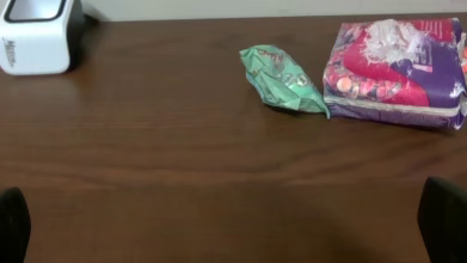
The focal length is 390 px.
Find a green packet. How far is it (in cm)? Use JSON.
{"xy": [276, 77], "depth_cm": 39.7}
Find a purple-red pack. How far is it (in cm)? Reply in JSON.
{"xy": [393, 74], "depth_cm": 35.9}
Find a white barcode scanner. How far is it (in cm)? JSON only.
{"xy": [41, 24], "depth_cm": 45.3}
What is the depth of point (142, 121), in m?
0.395
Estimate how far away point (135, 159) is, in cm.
34.7
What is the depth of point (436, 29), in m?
0.397
